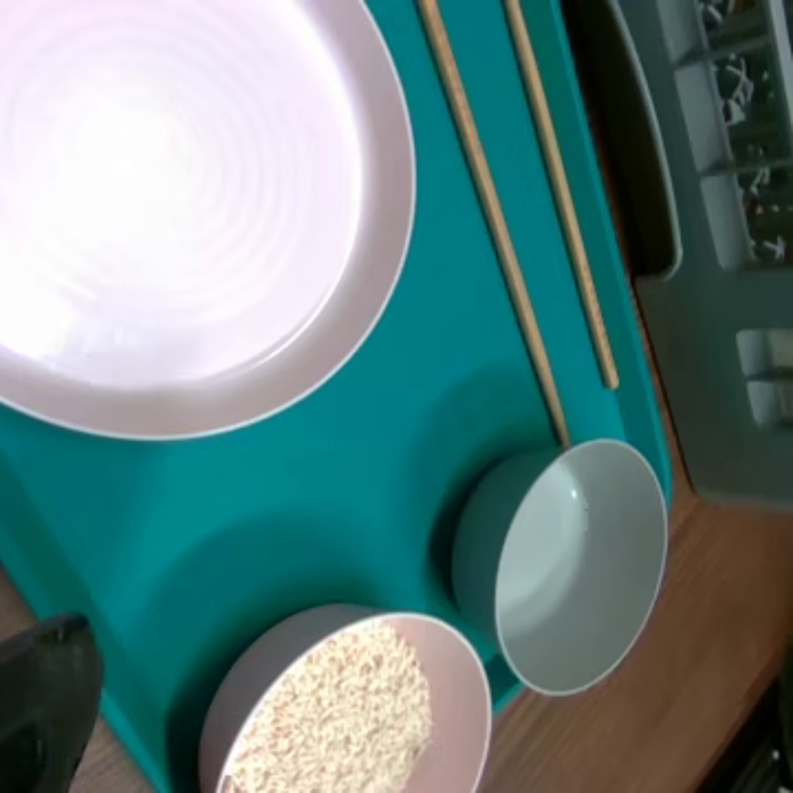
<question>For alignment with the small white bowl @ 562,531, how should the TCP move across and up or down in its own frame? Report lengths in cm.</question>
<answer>6.3 cm to the right, 16.1 cm down</answer>
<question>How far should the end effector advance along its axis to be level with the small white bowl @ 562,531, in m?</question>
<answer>about 0.243 m</answer>
